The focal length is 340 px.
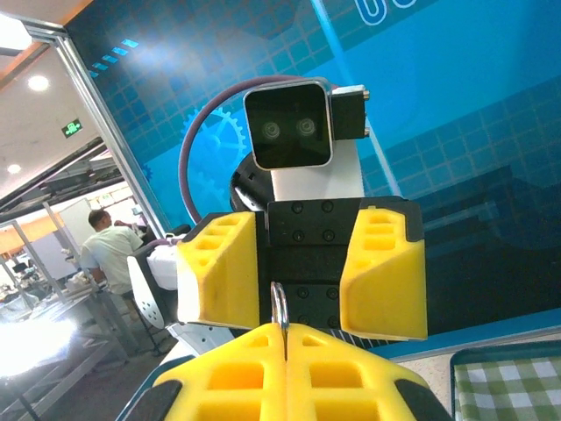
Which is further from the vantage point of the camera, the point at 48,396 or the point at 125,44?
the point at 48,396

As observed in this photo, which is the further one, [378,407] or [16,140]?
[16,140]

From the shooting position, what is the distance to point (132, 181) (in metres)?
0.793

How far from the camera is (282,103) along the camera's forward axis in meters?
0.173

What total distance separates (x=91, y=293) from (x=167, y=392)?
3.771 m

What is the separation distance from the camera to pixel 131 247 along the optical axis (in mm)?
3083

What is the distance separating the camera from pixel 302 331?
8.4 cm

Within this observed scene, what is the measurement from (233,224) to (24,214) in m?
4.583

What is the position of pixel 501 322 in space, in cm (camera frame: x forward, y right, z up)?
(68.6, 44.5, -21.9)

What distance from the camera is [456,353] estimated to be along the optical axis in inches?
24.76

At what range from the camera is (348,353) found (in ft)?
0.240

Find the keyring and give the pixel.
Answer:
[280, 305]

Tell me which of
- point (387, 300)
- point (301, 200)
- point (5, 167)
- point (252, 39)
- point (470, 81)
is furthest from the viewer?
point (5, 167)

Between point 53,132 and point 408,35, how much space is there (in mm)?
3886

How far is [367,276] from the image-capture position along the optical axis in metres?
0.101

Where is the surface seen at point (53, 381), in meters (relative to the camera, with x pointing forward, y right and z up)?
(2.995, -2.017, -1.481)

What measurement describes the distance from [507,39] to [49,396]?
3.720 metres

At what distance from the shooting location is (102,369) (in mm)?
3238
